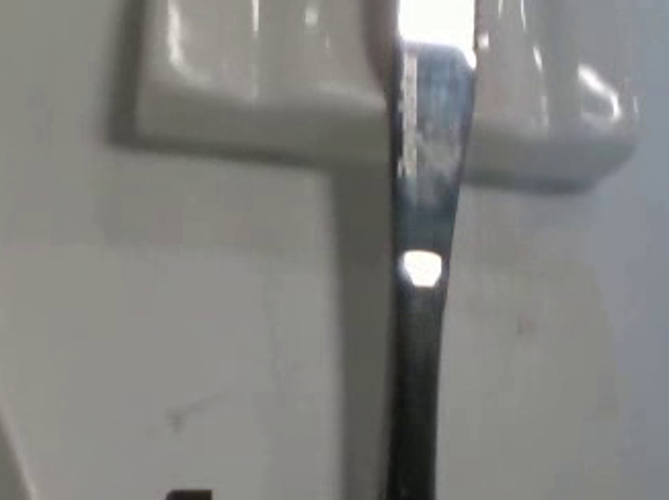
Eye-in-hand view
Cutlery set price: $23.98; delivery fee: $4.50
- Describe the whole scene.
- A shiny metal piece, which looks like a utensil handle, stretches from the top of the photo to the bottom, in front of a glossy white object with raised, rounded shapes. The surface below is pale with a few faint marks and soft shadows. A small dark shape pokes in at the bottom edge.
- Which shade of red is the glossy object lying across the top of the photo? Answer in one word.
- White
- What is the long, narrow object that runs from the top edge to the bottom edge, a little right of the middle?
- It is a shiny metal piece that looks like the handle of a utensil.
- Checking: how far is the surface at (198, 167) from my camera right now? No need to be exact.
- 254 millimetres
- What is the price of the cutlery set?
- $23.98
